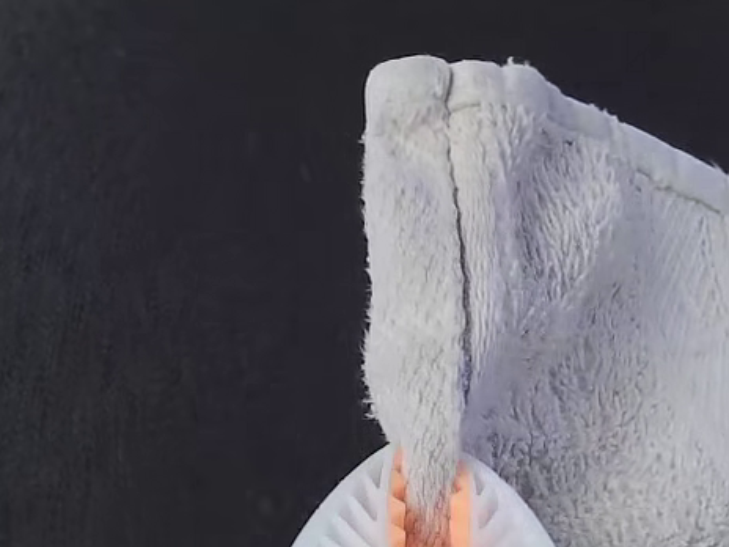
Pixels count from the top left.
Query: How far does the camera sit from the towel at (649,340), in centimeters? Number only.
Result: 15.0
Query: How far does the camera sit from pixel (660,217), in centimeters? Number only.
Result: 15.9
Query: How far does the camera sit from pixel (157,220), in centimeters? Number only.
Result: 22.0
